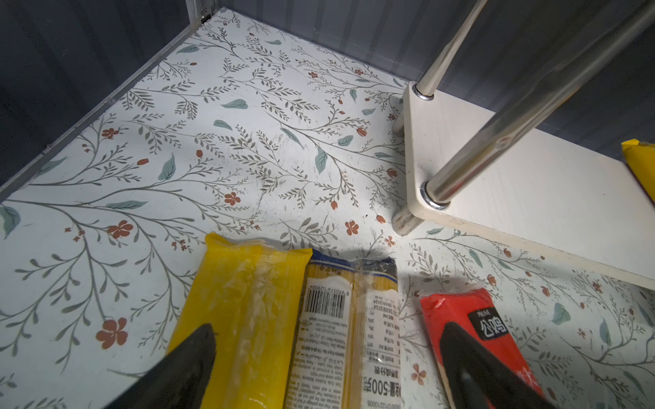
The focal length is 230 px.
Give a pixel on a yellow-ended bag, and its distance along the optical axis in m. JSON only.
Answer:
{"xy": [248, 301], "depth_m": 0.167}

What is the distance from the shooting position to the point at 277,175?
0.261 m

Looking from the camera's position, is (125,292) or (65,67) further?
(65,67)

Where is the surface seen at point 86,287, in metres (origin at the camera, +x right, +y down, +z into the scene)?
(-0.178, 0.057, 0.169)

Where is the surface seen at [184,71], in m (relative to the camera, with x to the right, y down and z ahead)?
(-0.188, -0.164, 0.302)

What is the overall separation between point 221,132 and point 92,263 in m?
0.163

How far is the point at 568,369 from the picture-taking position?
23.6 cm

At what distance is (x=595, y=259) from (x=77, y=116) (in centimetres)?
59.5

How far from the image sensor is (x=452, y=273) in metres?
0.258

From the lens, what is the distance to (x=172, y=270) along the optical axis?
18.8cm

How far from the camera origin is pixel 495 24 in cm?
39.5

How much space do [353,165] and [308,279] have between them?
156mm

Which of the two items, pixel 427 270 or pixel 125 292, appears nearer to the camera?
pixel 125 292

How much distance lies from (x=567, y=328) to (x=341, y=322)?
278 mm

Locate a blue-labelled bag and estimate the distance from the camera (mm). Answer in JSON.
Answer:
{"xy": [354, 319], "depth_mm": 183}

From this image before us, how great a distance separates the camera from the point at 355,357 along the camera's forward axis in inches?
6.67

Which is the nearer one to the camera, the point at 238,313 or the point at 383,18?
the point at 238,313

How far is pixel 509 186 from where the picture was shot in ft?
0.831

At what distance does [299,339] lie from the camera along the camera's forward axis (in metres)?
0.173
